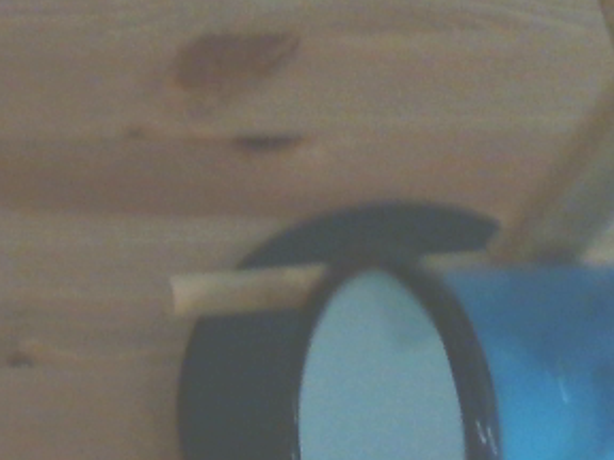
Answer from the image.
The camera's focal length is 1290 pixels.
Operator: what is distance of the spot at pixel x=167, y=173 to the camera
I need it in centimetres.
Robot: 47.4 cm
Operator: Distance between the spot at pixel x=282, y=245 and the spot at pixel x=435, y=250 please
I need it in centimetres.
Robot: 5.3 cm
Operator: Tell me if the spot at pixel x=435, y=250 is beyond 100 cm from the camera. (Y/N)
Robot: N
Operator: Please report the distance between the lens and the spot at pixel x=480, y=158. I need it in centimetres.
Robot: 49.2 cm
